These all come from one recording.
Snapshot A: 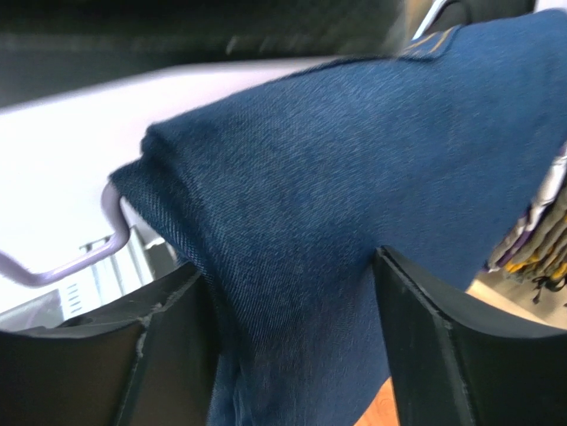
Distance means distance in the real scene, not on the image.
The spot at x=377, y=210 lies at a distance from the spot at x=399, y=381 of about 2.3 inches.
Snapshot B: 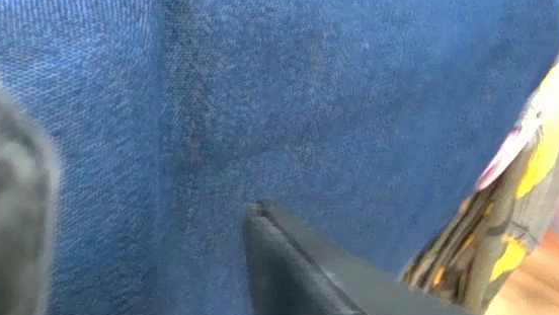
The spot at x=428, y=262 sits 17.8 inches from the camera.
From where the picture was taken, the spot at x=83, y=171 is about 3.7 inches away.
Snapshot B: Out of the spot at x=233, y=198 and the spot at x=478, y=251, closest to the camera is the spot at x=233, y=198.
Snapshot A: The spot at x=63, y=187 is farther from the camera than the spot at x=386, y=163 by 16.4 inches.
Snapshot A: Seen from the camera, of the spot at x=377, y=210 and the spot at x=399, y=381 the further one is the spot at x=377, y=210.
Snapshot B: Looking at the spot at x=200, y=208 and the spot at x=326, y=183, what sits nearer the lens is the spot at x=200, y=208.
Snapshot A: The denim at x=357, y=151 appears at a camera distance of 5.0 inches.
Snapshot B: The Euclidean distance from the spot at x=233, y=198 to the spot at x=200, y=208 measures 0.4 inches.
